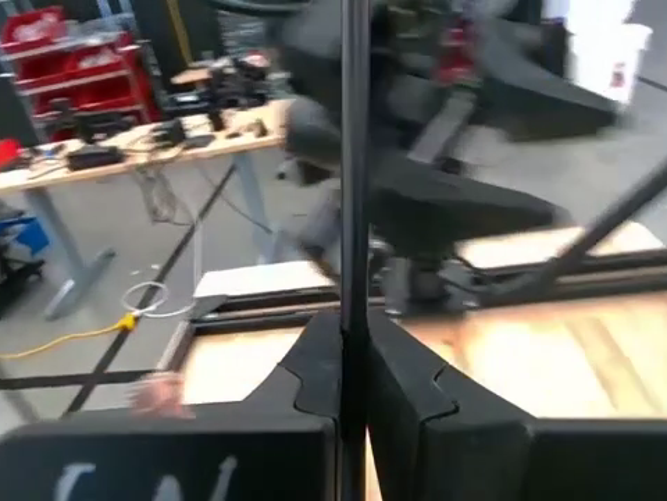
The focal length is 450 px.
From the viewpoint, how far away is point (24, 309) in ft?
8.35

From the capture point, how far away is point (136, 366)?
1.97m

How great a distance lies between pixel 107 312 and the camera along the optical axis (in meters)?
2.39

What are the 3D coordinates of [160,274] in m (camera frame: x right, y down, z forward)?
(-1.040, 0.146, 2.640)

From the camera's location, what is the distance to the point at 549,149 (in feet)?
10.17

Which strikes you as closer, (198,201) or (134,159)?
(134,159)

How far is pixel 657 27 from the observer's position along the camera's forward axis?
4650 millimetres

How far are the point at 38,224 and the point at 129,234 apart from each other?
0.65m

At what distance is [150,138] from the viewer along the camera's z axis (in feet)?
6.58

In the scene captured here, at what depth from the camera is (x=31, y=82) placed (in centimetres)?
418.1

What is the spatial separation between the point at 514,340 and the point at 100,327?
7.343ft

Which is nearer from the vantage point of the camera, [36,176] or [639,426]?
[639,426]

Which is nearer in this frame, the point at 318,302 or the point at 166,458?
the point at 166,458

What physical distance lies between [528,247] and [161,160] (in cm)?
156.5

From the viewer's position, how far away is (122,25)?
13.700 feet

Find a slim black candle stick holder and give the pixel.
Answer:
(345, 167)

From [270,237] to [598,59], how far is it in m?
2.50

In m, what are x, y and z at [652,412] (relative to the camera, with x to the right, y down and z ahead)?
(0.326, 0.166, 0.471)
